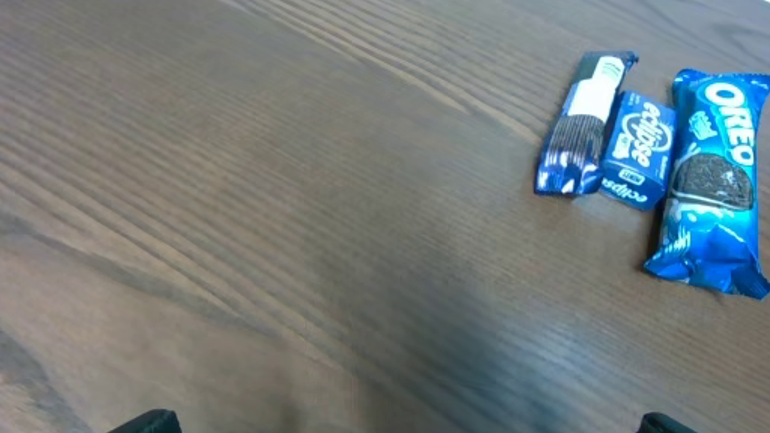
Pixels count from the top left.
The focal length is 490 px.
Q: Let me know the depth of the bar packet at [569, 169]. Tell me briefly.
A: About 10.2 in from the camera.
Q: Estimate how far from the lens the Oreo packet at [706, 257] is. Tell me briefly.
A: 9.1 in or so.
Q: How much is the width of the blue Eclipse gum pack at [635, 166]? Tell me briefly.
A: About 1.4 in.
